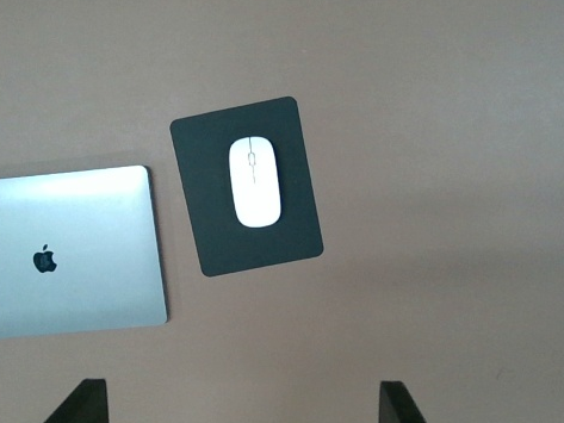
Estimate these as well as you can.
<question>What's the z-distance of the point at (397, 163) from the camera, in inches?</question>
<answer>23.6 inches</answer>
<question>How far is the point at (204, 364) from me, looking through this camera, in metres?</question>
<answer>0.623 metres</answer>
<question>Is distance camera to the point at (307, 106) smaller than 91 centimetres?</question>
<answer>Yes</answer>
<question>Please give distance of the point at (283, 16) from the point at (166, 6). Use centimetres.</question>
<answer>14.4 centimetres</answer>
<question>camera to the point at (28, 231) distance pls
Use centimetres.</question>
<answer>59.1 centimetres</answer>
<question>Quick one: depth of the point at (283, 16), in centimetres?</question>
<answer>57.8 centimetres</answer>
